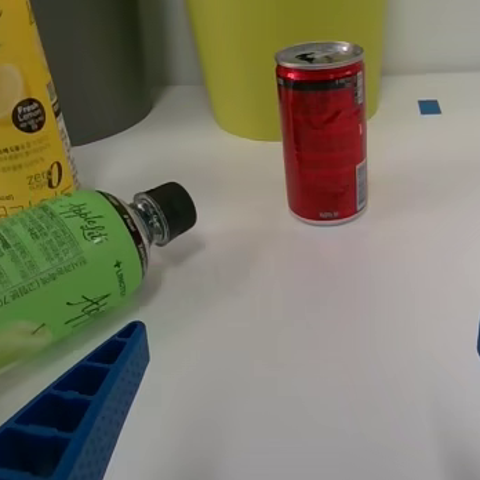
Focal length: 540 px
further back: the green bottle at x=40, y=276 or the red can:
The red can
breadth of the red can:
1.9 in
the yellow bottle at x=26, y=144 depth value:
12.9 in
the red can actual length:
4.4 in
